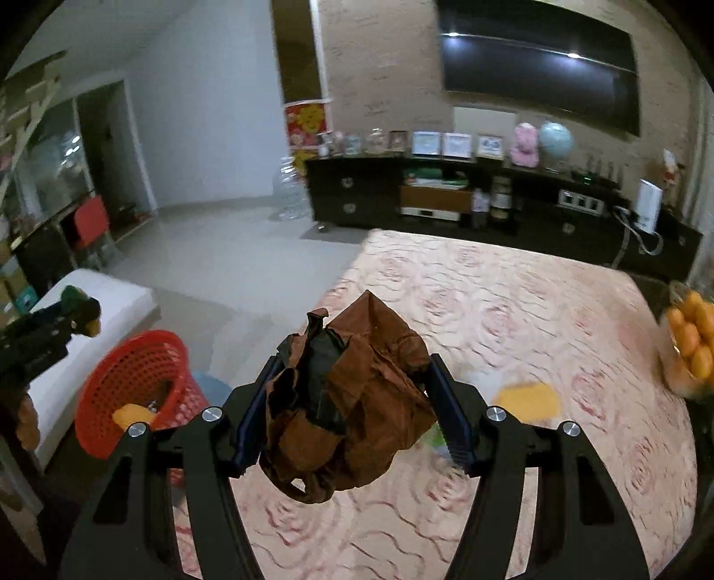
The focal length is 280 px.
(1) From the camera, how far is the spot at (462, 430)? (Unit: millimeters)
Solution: Estimated at 68 mm.
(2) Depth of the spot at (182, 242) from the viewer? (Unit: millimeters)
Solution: It's roughly 1862 mm from the lens.
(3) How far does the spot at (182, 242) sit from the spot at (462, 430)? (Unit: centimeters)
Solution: About 232.2 cm.
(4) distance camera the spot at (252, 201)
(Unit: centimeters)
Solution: It's about 218.8 cm away.
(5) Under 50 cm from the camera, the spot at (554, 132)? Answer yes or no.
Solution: no
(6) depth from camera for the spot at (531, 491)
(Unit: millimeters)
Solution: 170 mm, roughly.
